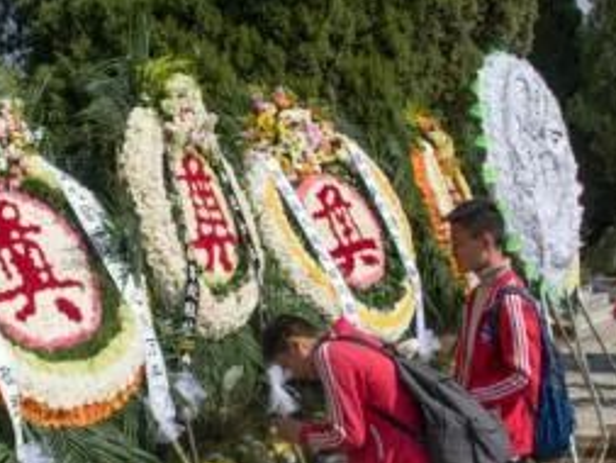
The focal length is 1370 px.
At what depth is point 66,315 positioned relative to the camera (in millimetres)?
4997

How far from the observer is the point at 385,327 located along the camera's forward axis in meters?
6.96

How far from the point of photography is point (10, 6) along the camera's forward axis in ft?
48.0

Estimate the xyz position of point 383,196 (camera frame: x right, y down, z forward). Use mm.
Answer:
(407, -188, 7539)

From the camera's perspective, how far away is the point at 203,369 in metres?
5.93

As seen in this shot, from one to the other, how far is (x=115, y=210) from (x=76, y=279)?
0.62 meters

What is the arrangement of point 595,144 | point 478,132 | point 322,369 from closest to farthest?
point 322,369, point 478,132, point 595,144

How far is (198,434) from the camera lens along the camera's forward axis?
757 cm

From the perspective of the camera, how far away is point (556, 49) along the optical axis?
3014 cm

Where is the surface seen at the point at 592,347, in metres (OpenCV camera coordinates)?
(3.33, 1.37, 16.27)

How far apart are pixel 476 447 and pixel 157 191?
1.96 metres

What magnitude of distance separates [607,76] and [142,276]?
2332 cm

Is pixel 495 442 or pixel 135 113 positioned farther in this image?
pixel 135 113

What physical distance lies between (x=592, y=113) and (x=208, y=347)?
22747 millimetres

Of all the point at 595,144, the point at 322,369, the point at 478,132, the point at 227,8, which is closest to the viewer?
the point at 322,369

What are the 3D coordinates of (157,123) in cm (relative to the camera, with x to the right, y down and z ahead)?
(-64, -46, 581)

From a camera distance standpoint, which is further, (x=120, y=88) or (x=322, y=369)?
(x=120, y=88)

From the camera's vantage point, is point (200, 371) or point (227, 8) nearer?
point (200, 371)

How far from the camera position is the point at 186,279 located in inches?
221

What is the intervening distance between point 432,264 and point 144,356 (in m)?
3.78

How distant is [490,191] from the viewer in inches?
266

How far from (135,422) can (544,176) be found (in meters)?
2.92

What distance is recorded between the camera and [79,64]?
8923mm
